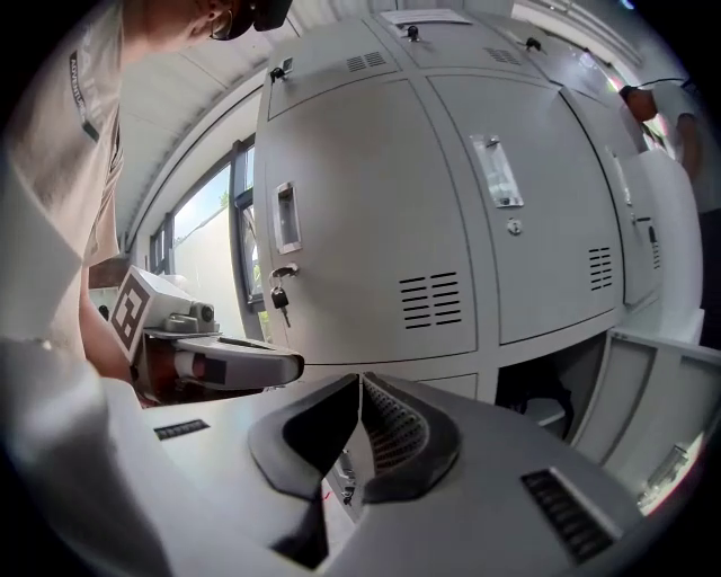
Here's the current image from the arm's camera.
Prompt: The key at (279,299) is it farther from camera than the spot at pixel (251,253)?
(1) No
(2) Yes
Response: (1) No

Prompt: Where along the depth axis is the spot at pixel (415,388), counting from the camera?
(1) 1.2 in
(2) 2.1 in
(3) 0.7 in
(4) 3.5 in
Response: (4) 3.5 in

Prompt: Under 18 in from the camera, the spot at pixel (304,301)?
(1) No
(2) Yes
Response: (2) Yes

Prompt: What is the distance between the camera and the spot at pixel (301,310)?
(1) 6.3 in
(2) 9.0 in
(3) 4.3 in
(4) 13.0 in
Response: (2) 9.0 in

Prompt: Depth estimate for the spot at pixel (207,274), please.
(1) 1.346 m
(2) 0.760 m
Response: (1) 1.346 m

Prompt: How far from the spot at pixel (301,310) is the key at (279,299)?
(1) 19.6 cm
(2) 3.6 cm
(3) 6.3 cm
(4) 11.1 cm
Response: (2) 3.6 cm

